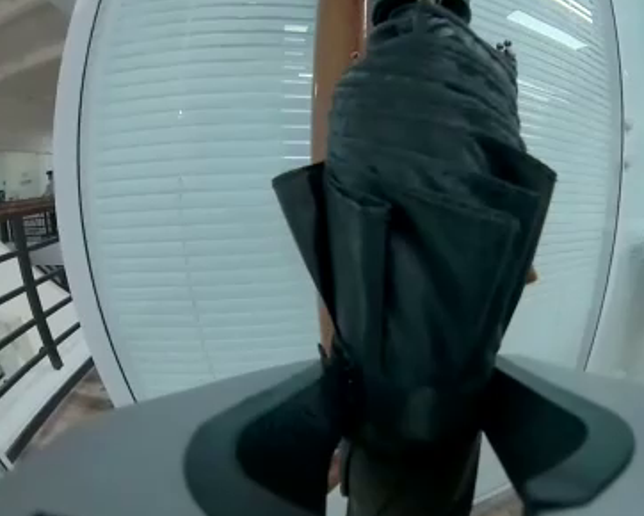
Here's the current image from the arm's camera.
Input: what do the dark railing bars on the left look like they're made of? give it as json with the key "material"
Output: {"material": "metal"}
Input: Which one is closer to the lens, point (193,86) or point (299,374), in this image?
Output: That would be point (299,374).
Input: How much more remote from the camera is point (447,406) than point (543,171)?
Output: My estimate is 22 mm.
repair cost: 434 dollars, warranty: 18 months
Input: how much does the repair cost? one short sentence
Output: the repair costs 434 dollars.
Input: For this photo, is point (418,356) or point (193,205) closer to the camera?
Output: Point (418,356) is closest.
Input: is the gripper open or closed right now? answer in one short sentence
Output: it's closed around the thing it's holding.
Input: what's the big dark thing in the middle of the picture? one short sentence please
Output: it's a folded black umbrella.
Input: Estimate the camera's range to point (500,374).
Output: 74 mm from the camera.
